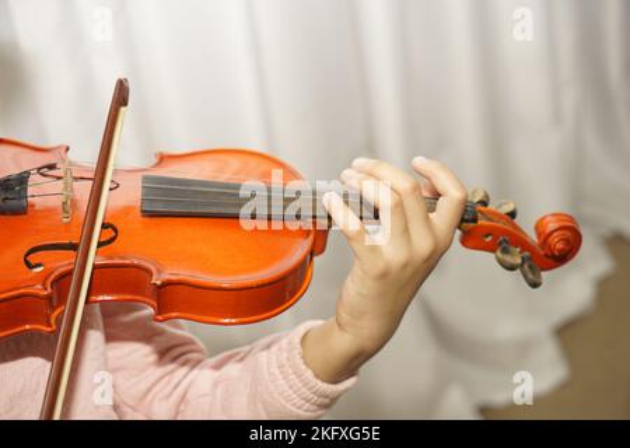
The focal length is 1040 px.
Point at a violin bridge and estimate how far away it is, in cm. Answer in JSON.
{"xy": [67, 195], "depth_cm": 74.9}
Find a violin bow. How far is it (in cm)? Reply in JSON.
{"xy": [84, 258], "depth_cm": 67.7}
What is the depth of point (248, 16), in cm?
104.6
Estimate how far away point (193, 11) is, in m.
1.036
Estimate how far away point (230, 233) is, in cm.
74.0
